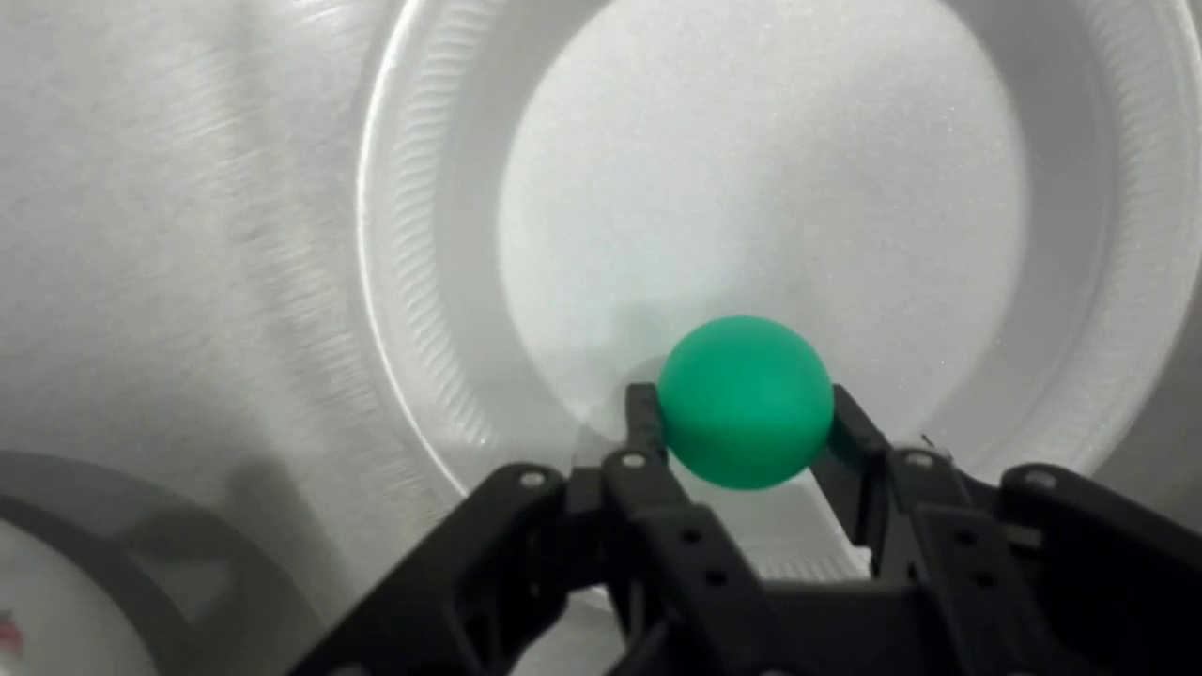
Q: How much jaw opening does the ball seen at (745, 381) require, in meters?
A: Just about 0.037m.
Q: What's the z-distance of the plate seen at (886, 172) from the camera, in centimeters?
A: The plate seen at (886, 172) sits about 19.5cm away.
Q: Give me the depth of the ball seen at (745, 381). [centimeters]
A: The ball seen at (745, 381) sits about 14.5cm away.
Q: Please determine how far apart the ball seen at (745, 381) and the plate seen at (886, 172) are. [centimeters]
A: ~9.1cm
